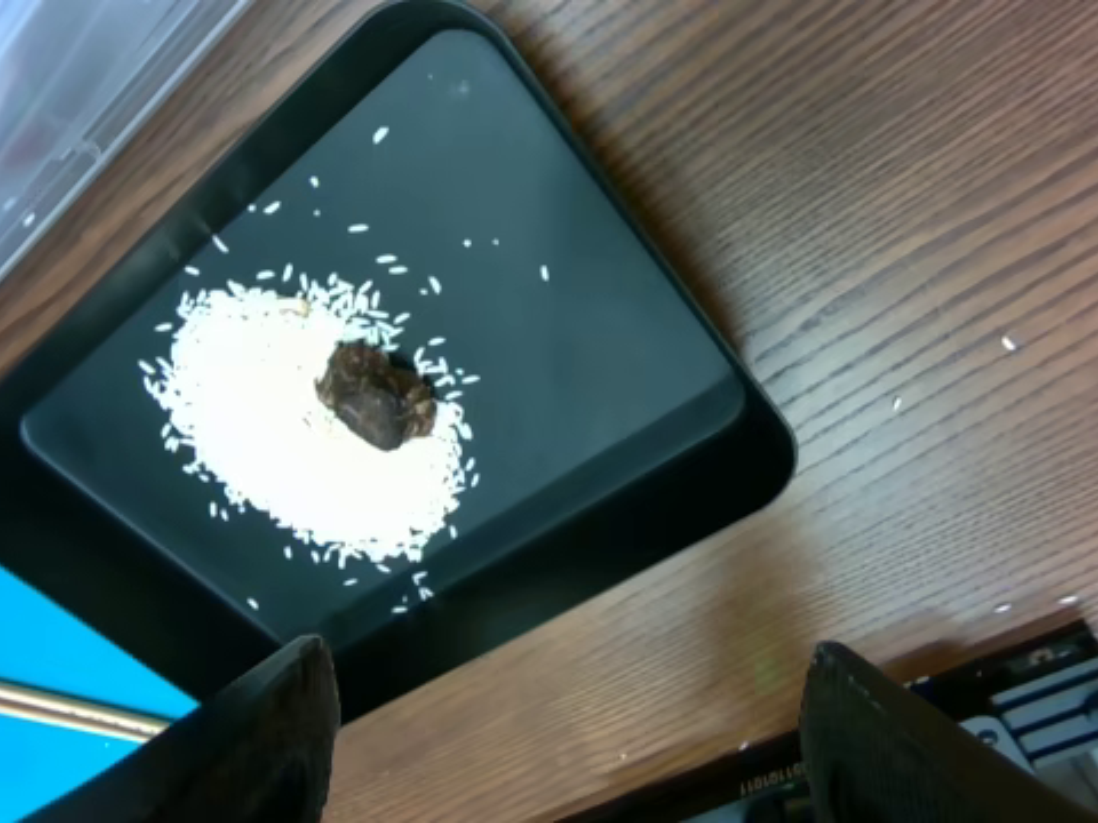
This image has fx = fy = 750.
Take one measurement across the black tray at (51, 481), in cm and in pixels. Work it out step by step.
Physical size ≈ 19.9 cm
Edge pixels: (164, 219), (553, 613)
Size in the image = √((553 - 164)² + (613 - 219)²) = 554 px
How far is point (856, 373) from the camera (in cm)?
26.8
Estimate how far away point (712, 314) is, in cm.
26.0
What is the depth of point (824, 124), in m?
0.226
